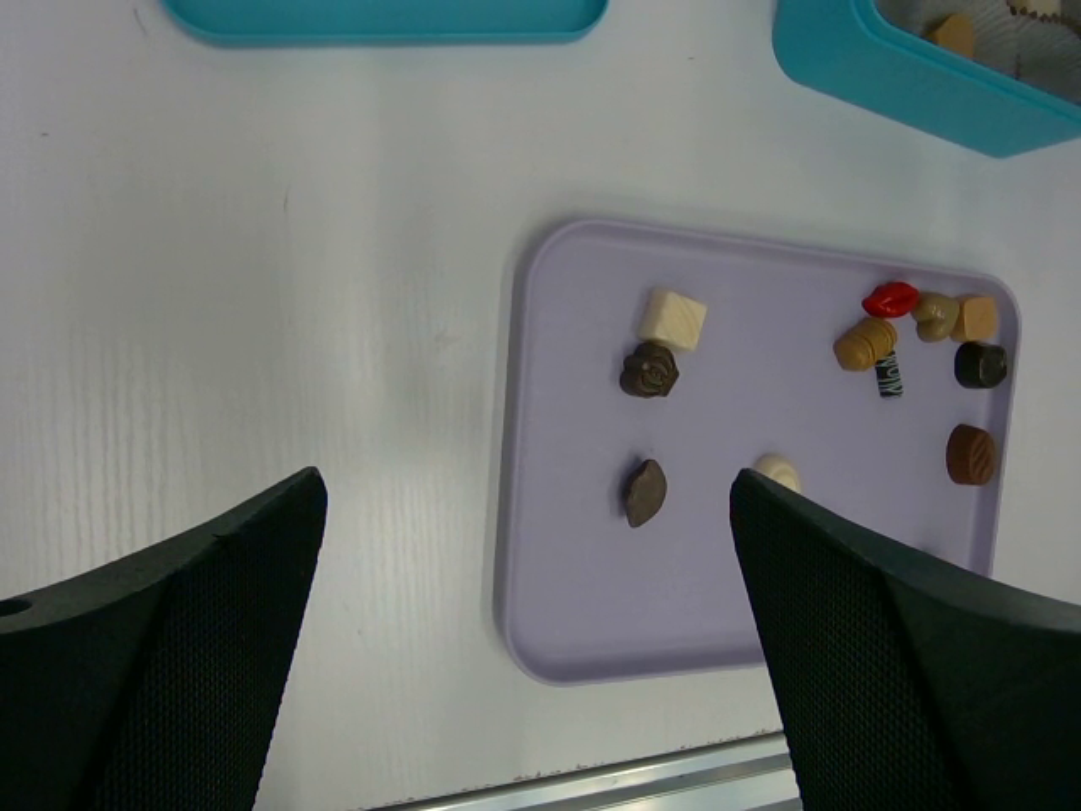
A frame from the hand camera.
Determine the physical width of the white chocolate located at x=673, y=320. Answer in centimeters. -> approximately 2.7 cm
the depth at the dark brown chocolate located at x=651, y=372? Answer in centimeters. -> approximately 30.7 cm
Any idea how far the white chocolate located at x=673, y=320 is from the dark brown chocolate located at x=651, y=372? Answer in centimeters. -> approximately 2.7 cm
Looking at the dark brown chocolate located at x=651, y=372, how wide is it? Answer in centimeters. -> approximately 2.5 cm
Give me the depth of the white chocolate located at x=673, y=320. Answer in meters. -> approximately 0.311 m
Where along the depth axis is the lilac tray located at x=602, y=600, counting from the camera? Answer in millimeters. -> approximately 328 mm
